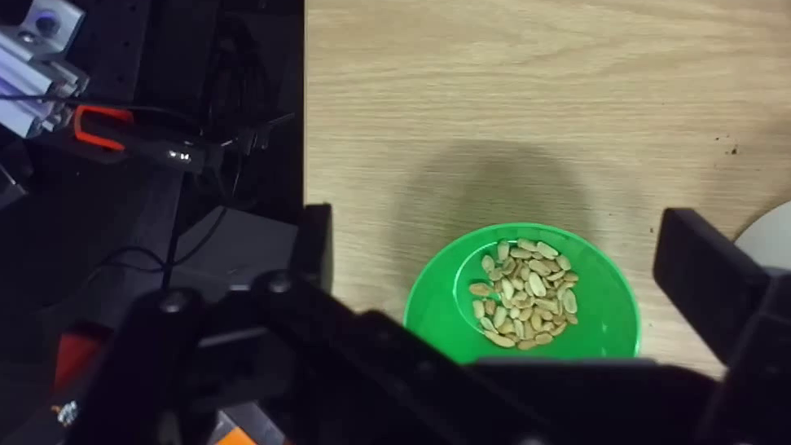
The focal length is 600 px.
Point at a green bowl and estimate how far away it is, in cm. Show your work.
Position in the image: (440, 317)
Edge pixels: (409, 296), (629, 287)
Size in the image = sqrt((629 - 409)**2 + (296 - 287)**2) = 220 px
Actual size ~ 14.8 cm
Depth = focal length * actual size / size in the image = 600 * 14.8 / 220 = 40.4 cm
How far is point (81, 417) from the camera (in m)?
0.081
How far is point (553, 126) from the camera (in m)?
0.440
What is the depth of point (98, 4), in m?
0.407
